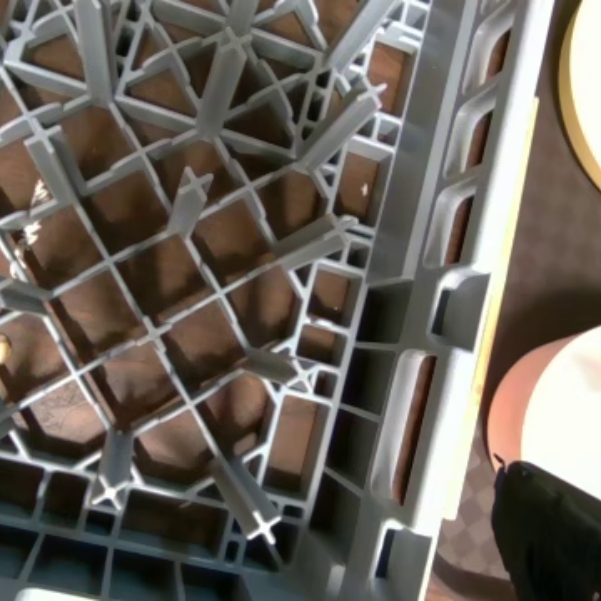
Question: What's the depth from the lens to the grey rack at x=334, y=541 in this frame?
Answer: Measured from the camera, the grey rack at x=334, y=541 is 246 millimetres away.

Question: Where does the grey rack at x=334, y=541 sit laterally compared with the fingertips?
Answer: The TCP must translate sideways to align with the grey rack at x=334, y=541, by 48 millimetres to the right.

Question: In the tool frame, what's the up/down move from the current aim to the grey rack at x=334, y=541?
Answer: Measured in the wrist cam image, the grey rack at x=334, y=541's vertical distance from the end effector's aim line is 134 millimetres down.

